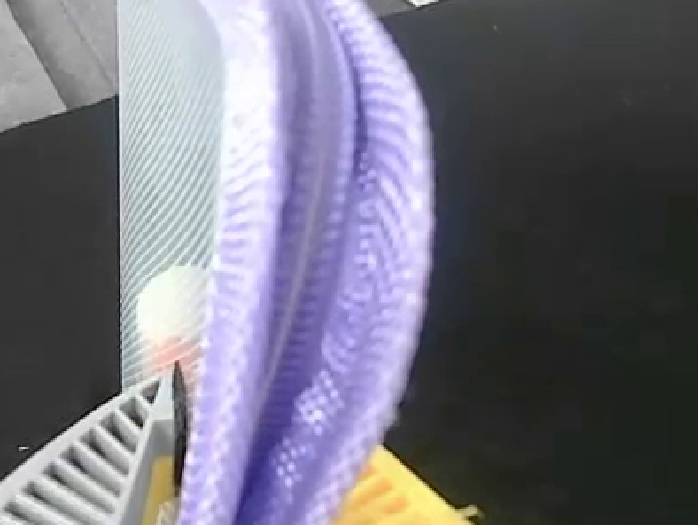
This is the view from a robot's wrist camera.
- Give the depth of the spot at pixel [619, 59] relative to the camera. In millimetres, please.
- around 458 millimetres
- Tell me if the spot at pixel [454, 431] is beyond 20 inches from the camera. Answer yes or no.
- no
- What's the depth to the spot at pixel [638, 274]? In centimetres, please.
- around 35.7 centimetres
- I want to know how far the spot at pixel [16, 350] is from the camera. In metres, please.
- around 0.339 metres
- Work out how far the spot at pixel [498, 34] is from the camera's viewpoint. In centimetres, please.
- around 47.9 centimetres
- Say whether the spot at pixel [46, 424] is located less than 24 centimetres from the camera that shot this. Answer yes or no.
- no
